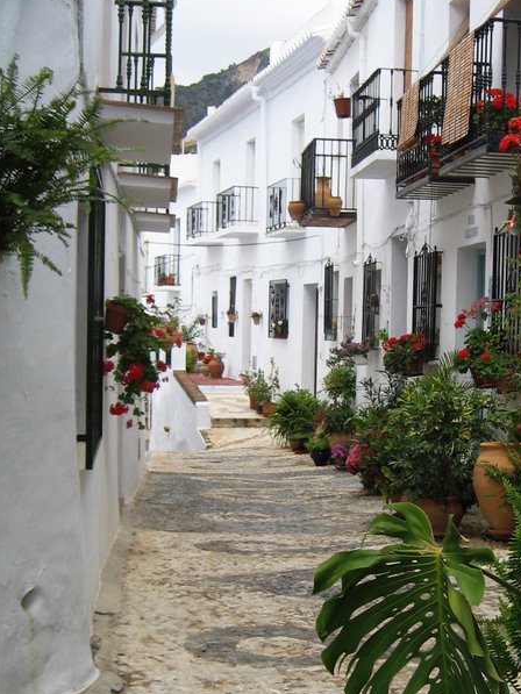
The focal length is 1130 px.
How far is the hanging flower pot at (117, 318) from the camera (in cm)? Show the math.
Endpoints: (116, 298), (116, 334)
Actual span: about 22.6 cm
Span in the image = 334 - 298 = 36 px
Depth = focal length * actual span / span in the image = 1130 * 22.6 / 36 = 709.4 cm
